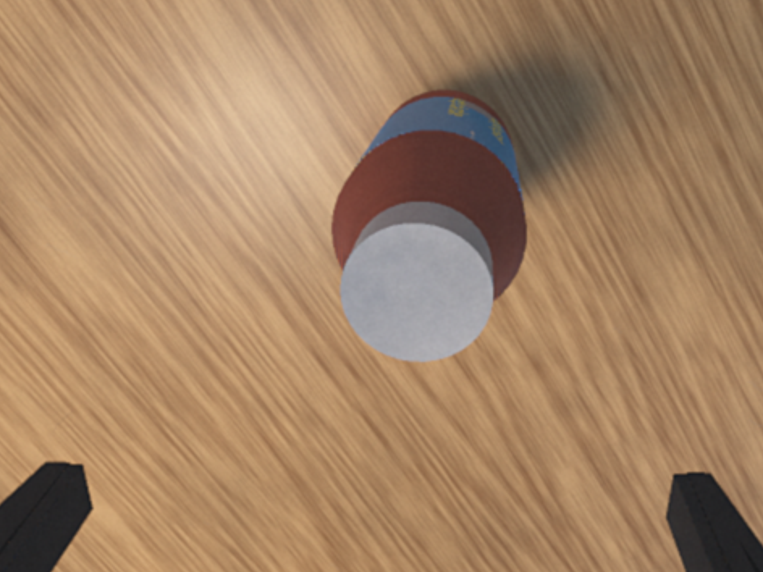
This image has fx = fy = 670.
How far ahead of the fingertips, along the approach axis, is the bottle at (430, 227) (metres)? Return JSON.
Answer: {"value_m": 0.028}
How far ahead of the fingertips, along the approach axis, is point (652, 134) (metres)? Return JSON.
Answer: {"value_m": 0.131}
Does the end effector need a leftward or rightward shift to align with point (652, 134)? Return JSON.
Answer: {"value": "right"}
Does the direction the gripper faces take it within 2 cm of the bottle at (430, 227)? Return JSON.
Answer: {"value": false}
